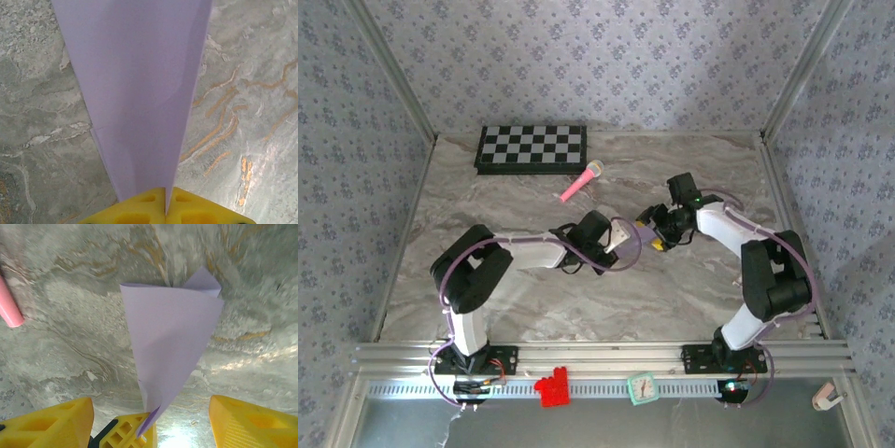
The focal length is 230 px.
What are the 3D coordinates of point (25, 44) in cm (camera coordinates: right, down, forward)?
(-5.9, -3.2, 11.1)

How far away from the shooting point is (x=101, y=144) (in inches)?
4.17

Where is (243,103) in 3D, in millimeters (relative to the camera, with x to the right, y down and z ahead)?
(48, -4, 114)

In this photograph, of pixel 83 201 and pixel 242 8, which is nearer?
pixel 83 201

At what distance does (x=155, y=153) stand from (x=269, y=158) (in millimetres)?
57

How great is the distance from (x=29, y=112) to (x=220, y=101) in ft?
0.297

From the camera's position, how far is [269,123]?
0.372 ft

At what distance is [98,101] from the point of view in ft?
0.357

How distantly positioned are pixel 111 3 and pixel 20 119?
0.071 meters

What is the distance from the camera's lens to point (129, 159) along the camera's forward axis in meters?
0.106

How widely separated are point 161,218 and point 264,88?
0.087 m

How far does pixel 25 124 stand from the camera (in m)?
0.105

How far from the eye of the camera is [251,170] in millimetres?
109

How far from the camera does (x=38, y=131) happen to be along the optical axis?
0.105 m

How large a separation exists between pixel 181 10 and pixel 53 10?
0.064m

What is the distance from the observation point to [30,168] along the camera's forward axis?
0.335ft

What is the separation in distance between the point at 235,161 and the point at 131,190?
51 millimetres

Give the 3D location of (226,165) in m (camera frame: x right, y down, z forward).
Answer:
(0.038, 0.026, 0.108)

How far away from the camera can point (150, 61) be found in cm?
11.4
